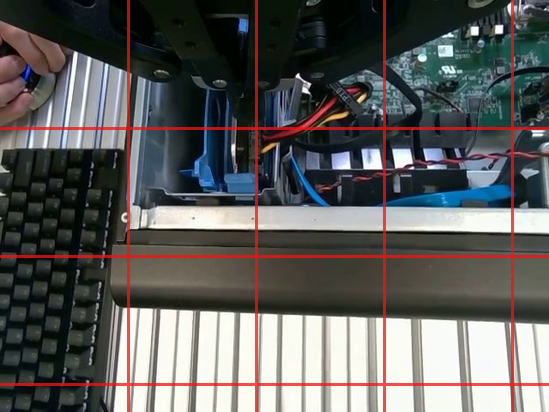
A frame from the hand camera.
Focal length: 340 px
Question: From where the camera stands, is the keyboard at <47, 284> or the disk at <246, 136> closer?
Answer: Between the keyboard at <47, 284> and the disk at <246, 136>, the one that comes first in depth is the disk.

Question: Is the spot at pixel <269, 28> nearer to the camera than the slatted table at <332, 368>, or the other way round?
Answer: Comparing how far the slatted table at <332, 368> and the spot at pixel <269, 28> are from the camera, the nearer is the spot at pixel <269, 28>.

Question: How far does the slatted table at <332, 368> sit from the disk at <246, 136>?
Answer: As the crow flies, the disk at <246, 136> to the slatted table at <332, 368> is 0.232 metres.

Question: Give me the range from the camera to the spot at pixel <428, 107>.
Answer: The range from the camera to the spot at pixel <428, 107> is 0.310 metres.

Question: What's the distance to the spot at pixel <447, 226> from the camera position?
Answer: The picture puts the spot at pixel <447, 226> at a depth of 0.145 metres.

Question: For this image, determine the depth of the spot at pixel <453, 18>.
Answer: The camera sees the spot at pixel <453, 18> at a depth of 0.074 metres.

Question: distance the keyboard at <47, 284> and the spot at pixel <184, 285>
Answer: The actual distance between the keyboard at <47, 284> and the spot at pixel <184, 285> is close to 0.222 metres.

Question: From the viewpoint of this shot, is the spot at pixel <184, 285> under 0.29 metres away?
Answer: yep

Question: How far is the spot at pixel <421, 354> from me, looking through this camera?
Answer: Along the camera's viewing axis, the spot at pixel <421, 354> is 0.297 metres out.

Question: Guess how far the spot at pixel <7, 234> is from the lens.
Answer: By my estimate, the spot at pixel <7, 234> is 0.314 metres from the camera.

